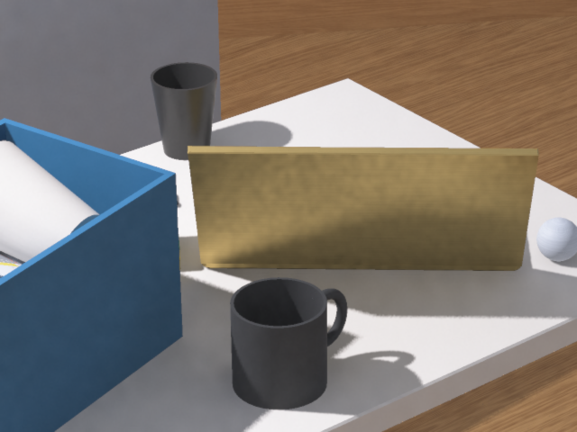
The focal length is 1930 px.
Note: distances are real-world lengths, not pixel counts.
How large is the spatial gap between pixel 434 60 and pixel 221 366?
111.58 inches

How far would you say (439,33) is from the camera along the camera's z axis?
463.2 cm

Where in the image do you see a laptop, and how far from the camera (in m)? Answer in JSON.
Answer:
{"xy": [362, 207], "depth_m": 1.788}

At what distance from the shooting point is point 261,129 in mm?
2154

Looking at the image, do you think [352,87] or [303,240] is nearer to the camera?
[303,240]

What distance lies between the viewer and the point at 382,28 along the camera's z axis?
4.662 m

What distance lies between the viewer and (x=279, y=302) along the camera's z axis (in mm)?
1716

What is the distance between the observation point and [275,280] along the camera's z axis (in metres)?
1.704

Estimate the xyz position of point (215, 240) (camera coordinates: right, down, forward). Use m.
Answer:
(-0.069, 0.024, 1.845)

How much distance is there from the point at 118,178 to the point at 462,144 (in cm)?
51.7

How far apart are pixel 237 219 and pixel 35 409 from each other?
300 millimetres

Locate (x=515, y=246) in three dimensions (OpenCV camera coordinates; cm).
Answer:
(21.6, 2.9, 183.9)

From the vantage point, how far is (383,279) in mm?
1865

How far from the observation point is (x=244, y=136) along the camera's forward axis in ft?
7.016

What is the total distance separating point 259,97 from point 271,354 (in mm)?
2710

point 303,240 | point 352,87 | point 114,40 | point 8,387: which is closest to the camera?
point 8,387

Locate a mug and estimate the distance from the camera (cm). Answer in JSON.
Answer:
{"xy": [282, 351], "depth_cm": 164.5}

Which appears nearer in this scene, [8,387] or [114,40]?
[8,387]

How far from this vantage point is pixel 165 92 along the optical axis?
2.044 meters
